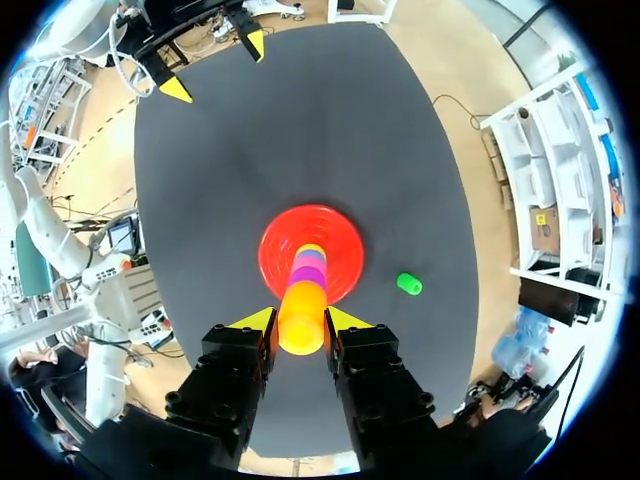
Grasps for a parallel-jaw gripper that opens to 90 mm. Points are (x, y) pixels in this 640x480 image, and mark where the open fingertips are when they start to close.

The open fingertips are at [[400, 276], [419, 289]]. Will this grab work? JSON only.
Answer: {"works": true}

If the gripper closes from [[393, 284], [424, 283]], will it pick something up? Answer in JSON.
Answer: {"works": true}

